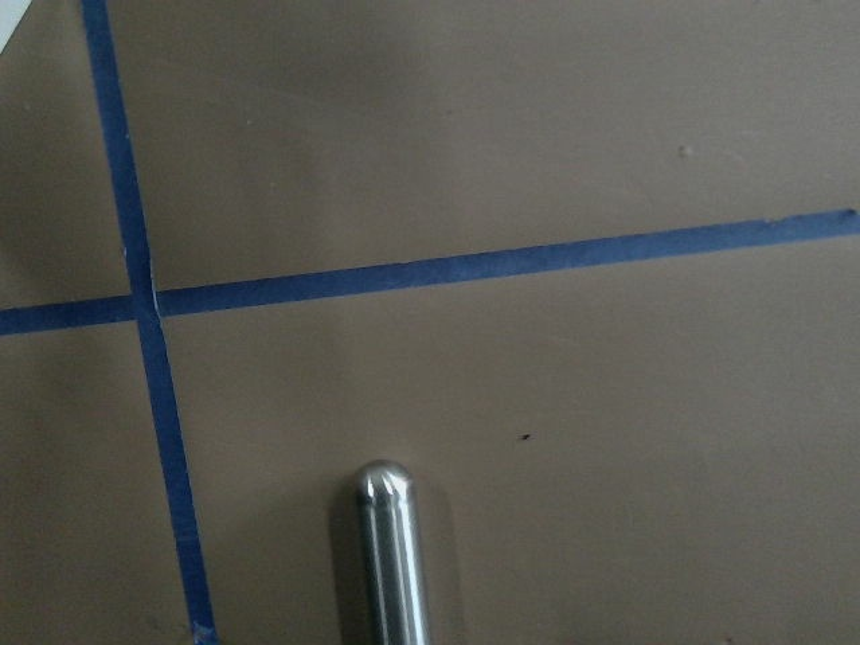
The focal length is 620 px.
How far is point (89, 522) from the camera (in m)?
0.246
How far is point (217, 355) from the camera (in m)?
0.239
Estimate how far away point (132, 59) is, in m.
0.229
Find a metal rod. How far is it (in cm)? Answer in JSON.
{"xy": [387, 551], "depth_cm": 22.9}
